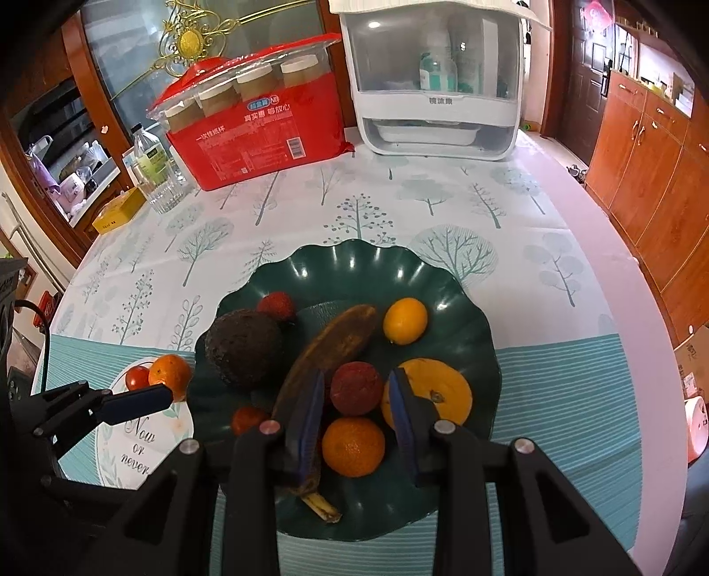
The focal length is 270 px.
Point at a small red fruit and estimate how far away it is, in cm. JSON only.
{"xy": [277, 305], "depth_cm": 21.1}
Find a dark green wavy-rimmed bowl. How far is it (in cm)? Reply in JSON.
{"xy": [326, 281], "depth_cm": 24.3}
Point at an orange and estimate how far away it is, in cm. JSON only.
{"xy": [353, 442], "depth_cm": 14.1}
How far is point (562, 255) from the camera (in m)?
0.23
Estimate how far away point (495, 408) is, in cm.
14.9
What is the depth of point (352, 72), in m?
0.27
